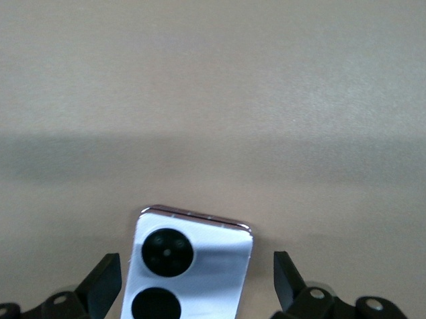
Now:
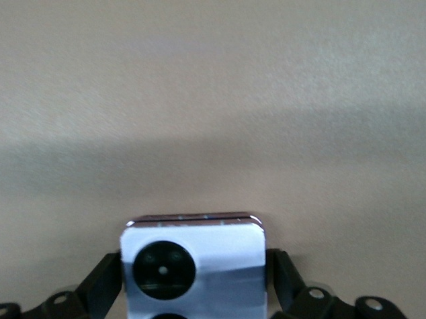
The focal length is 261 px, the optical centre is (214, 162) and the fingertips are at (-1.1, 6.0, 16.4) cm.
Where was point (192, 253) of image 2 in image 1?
[193, 244]
